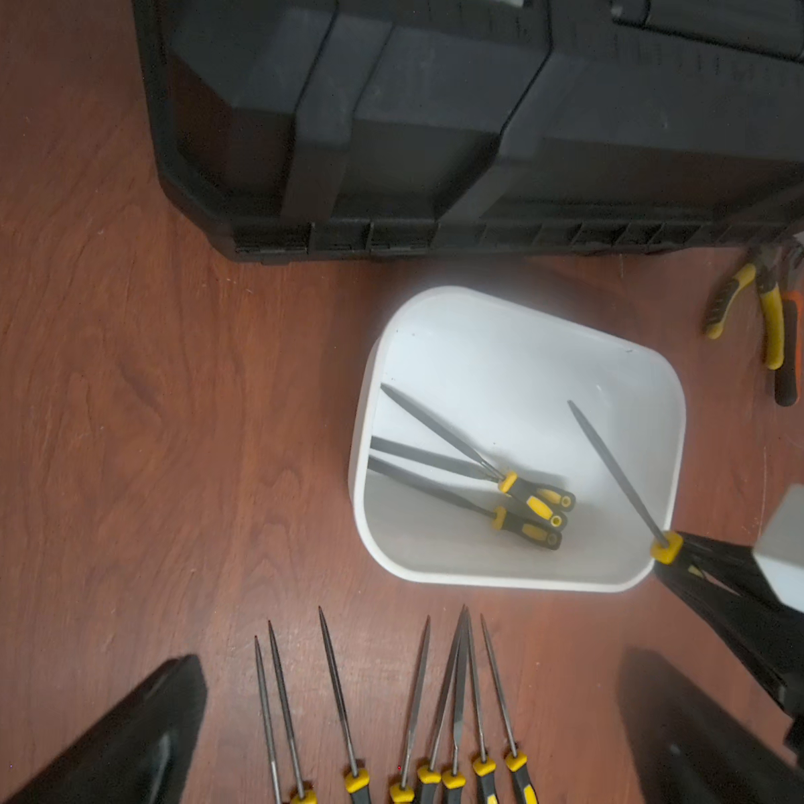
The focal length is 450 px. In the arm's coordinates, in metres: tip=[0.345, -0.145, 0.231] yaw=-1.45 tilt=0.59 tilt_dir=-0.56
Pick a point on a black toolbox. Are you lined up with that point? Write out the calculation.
Black toolbox: pixel (360, 126)
Spot straight below the gripper: (287, 487)
Offset right in the image ≈ 0.003 m
Offset up in the image ≈ 0.135 m
Image right, in the arm's axes = (cos(yaw), sin(yaw)) = (cos(-1.45), sin(-1.45)) = (0.121, -0.993)
Image up, in the arm's axes = (-sin(yaw), cos(yaw)) = (0.993, 0.121)
Move = offset right * image right + offset up * image up = 0.003 * (0.121, -0.993) + 0.135 * (0.993, 0.121) = (0.134, 0.013) m
New position = tip + move = (0.345, -0.145) + (0.134, 0.013) = (0.479, -0.132) m
Length of the move = sqrt(0.134^2 + 0.013^2) = 0.135 m
Lined up (within 0.02 m)? 0.135 >= 0.02, so no
